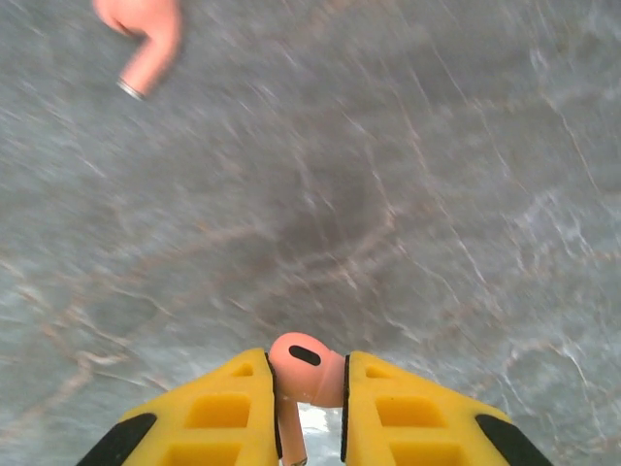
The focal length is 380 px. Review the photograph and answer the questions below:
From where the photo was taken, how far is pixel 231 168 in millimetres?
115

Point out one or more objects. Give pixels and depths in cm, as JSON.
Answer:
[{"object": "grey stone table", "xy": [437, 194], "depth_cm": 11.6}, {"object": "loose pink earbud", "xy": [160, 41], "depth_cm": 10.7}]

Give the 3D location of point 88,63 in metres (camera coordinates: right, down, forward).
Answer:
(-0.068, -0.050, 0.114)

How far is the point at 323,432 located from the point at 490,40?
0.433ft

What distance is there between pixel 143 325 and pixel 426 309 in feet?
0.292

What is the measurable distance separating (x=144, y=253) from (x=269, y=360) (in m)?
0.057

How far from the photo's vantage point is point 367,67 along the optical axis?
0.373 ft

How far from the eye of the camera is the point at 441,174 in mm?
116

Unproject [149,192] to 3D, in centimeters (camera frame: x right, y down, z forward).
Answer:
(-5.0, -1.1, 11.6)

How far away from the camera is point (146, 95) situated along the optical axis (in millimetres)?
114

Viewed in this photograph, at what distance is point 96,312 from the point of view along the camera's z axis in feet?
0.388

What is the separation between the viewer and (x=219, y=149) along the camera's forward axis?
0.378 feet

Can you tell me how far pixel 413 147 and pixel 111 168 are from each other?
9.3cm

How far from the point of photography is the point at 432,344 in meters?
0.119

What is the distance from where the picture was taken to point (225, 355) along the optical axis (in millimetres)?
119
